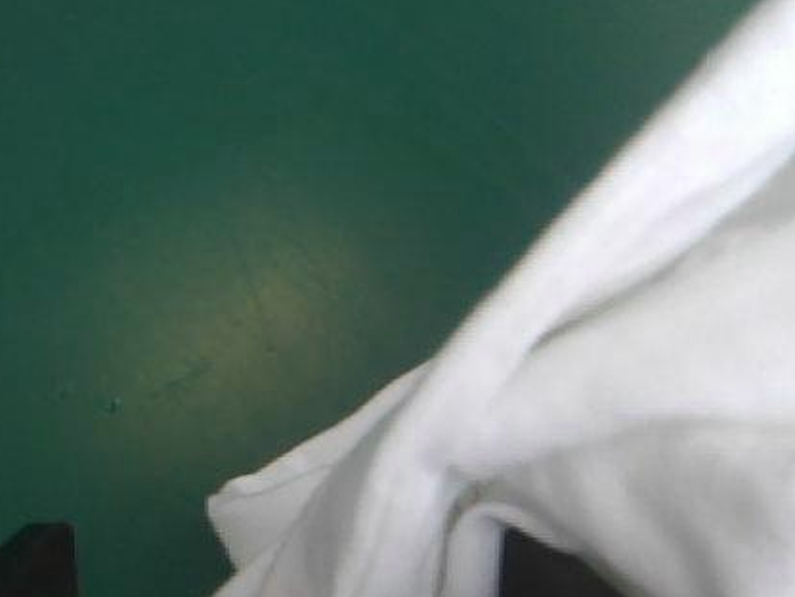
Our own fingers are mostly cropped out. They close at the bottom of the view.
Cam-frame end effector up/down to face the T-shirt near column 660, row 354 ... up
the T-shirt near column 660, row 354 sideways distance from gripper (cm) ... right: 4.3
